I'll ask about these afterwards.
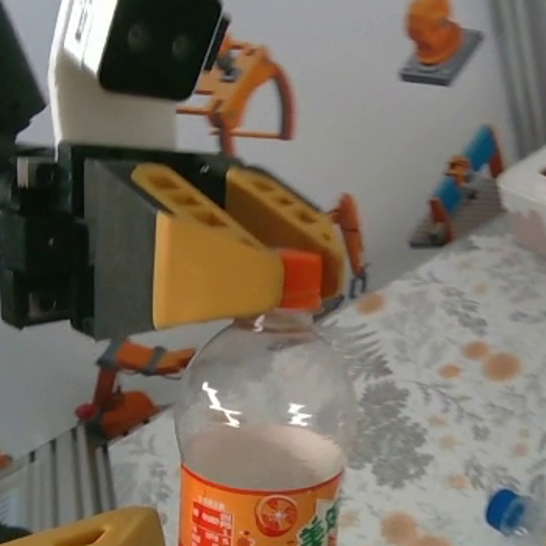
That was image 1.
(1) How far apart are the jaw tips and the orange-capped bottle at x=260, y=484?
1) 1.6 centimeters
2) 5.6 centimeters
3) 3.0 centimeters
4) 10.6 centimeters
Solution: 4) 10.6 centimeters
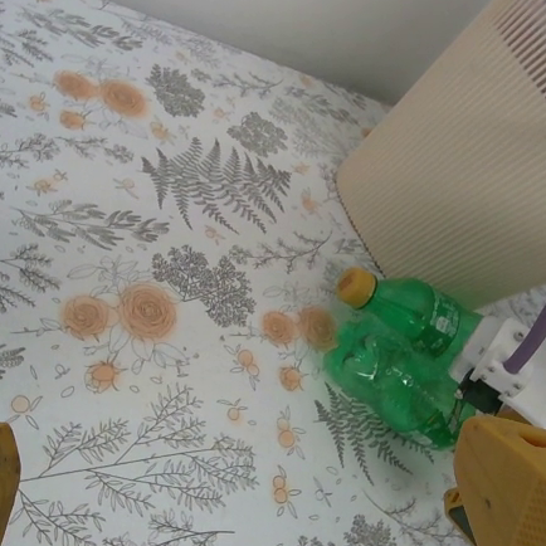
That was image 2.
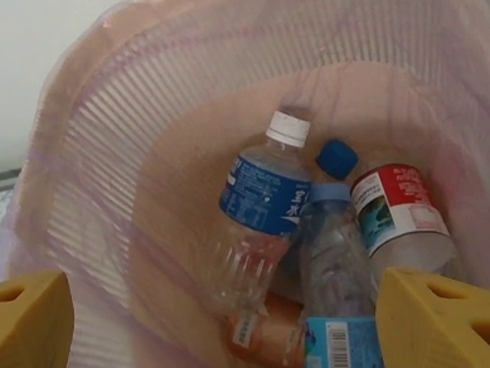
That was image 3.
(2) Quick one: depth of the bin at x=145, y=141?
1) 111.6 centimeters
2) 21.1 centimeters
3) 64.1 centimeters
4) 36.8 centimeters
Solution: 4) 36.8 centimeters
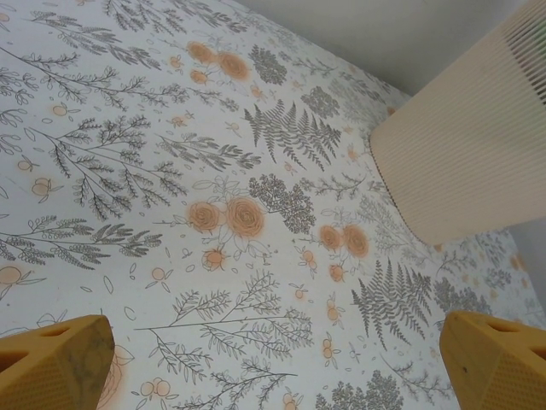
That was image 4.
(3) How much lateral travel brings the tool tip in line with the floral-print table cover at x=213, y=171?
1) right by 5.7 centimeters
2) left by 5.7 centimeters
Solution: 2) left by 5.7 centimeters
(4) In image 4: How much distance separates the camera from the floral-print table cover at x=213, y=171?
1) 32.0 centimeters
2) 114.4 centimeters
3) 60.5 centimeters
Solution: 1) 32.0 centimeters
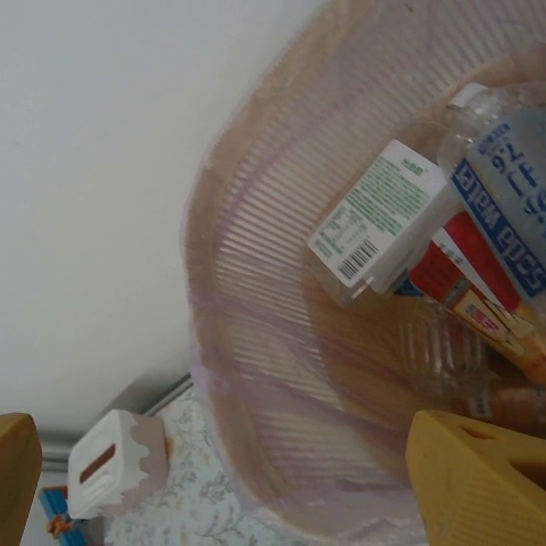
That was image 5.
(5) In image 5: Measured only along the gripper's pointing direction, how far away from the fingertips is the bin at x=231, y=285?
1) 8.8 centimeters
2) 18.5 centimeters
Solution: 2) 18.5 centimeters
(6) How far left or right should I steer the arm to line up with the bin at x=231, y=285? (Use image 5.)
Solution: Right by 0.6 centimeters
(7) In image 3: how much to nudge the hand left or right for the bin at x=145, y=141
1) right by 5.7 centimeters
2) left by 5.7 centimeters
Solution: 2) left by 5.7 centimeters
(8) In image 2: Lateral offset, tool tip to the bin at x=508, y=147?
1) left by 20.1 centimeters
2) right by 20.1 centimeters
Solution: 2) right by 20.1 centimeters
